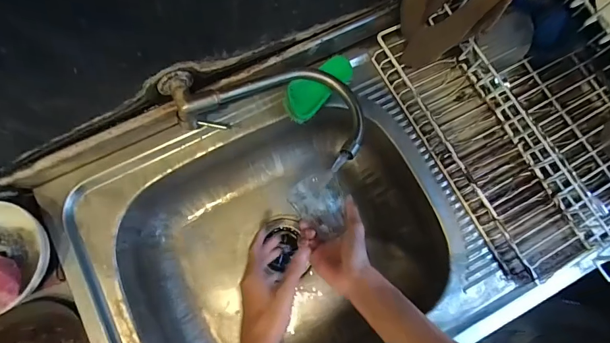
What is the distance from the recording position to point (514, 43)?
0.579 m

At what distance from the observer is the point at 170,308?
0.611 meters

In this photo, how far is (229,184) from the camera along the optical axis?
0.694 meters

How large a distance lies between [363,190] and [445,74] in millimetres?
242

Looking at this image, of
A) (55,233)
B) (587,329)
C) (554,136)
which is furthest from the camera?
(587,329)

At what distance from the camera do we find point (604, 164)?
580 millimetres

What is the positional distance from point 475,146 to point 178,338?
568 millimetres

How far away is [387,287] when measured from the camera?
45.2 centimetres

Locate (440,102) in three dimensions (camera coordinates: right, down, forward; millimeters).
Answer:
(223, -113, 613)

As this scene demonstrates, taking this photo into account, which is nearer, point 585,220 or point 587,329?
point 585,220

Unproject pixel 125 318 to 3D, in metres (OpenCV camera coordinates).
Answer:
(-0.253, 0.207, 0.525)

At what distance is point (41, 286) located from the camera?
20.65 inches

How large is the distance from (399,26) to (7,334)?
741 mm

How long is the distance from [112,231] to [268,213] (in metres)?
0.262

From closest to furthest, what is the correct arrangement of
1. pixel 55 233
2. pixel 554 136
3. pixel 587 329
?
pixel 55 233 → pixel 554 136 → pixel 587 329

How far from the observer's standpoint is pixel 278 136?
69.4 cm

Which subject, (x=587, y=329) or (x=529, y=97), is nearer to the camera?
(x=529, y=97)

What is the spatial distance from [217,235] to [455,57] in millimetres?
514

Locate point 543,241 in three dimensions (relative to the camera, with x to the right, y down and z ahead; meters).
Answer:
(0.362, 0.105, 0.565)

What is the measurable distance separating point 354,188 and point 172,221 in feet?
1.081

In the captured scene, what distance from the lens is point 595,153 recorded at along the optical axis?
0.589 m

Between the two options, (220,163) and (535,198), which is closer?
(535,198)

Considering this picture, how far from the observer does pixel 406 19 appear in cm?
56.0
